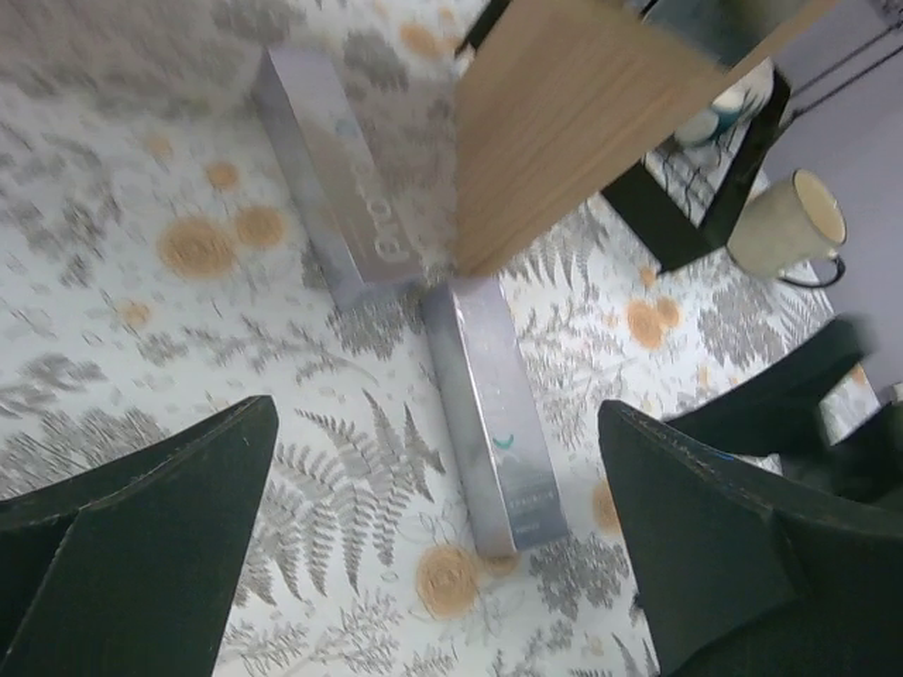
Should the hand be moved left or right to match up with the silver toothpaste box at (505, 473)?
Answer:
right
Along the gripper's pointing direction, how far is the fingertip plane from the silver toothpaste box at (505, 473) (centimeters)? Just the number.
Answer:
6.5
